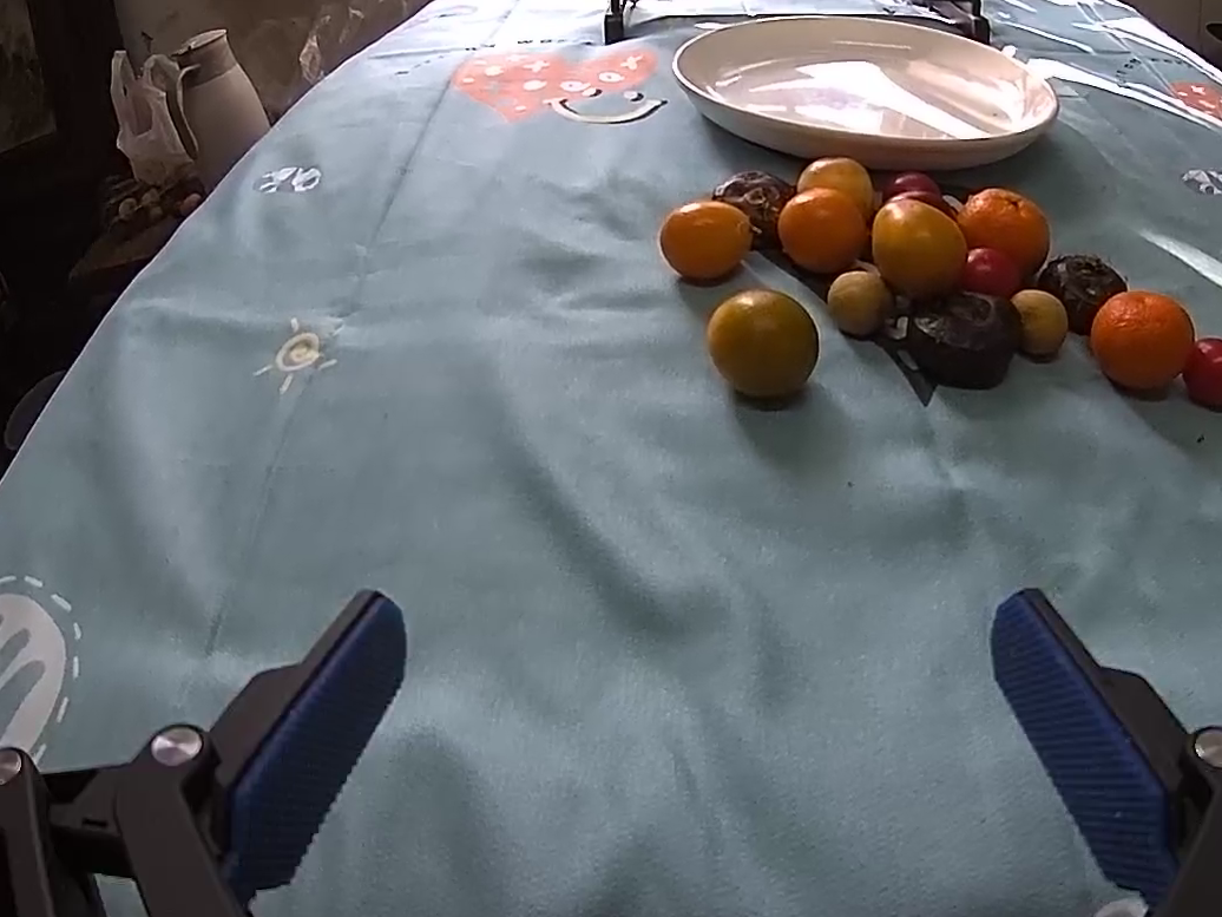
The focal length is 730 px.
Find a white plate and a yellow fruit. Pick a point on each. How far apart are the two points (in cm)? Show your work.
White plate: pixel (888, 93), depth ≈ 46.5 cm
Yellow fruit: pixel (764, 345), depth ≈ 24.7 cm
Offset across the image ≈ 22.0 cm
Depth offset = 46.5 − 24.7 = 21.8 cm
Straight-line distance = √(offset across the image² + depth offset²) = √(22.0² + 21.8²) = 31.0 cm
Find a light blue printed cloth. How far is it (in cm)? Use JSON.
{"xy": [698, 824], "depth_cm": 14.8}
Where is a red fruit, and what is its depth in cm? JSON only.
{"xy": [1216, 366], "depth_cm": 24.1}
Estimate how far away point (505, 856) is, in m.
0.141
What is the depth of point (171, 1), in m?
1.059
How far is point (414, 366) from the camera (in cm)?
28.1
